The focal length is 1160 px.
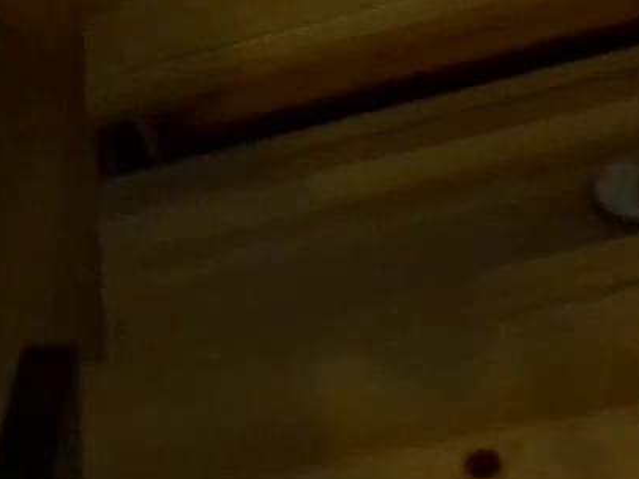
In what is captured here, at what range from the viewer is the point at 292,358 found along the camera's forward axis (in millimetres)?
354

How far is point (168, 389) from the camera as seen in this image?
1.160ft

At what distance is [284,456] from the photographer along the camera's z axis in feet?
1.076

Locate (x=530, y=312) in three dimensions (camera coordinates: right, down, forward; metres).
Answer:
(0.061, 0.021, 0.349)

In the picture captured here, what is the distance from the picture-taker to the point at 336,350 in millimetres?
353

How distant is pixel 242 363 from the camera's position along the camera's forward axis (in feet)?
1.171

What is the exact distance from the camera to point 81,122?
603 millimetres

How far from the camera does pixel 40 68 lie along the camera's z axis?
2.127ft

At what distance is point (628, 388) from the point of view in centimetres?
32.3

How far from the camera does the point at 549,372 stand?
332 millimetres

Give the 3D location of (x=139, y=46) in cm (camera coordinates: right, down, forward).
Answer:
(-10.1, -10.9, 64.2)

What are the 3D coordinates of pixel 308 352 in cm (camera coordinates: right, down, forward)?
(-0.4, 3.4, 35.4)
